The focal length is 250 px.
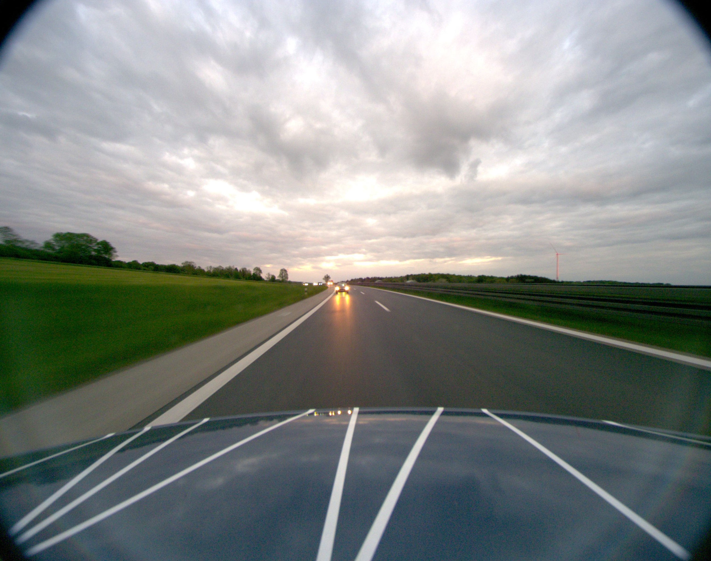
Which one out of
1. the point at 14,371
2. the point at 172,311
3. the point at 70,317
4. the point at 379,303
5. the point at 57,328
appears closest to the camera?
the point at 14,371

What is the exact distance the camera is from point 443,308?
13996 millimetres

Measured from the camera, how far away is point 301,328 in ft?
30.1

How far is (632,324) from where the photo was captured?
5819 mm

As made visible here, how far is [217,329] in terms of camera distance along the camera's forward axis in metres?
8.57

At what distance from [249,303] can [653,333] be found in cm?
1824

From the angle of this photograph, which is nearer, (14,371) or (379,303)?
(14,371)

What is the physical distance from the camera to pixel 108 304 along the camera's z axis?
9.35m

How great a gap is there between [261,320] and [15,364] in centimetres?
685

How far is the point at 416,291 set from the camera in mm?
26459

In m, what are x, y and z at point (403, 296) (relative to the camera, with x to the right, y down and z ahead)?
(4.64, 1.28, 24.68)

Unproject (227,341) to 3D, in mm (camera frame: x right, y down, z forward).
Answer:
(-3769, 1701, 7287)

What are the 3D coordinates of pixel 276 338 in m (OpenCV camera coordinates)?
(-2.43, 1.67, 7.54)

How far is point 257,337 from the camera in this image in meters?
7.83

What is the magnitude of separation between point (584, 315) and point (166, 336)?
1150 cm

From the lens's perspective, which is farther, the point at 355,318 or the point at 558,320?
the point at 355,318

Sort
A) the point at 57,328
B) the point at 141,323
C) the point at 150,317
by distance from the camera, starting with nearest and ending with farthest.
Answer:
the point at 57,328 < the point at 141,323 < the point at 150,317

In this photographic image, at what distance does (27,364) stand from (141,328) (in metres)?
2.92

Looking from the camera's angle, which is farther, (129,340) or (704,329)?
(129,340)

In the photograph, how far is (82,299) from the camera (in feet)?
29.0

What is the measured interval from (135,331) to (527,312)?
1380 centimetres

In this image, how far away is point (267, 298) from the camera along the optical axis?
19.4 meters

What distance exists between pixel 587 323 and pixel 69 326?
14.7 metres
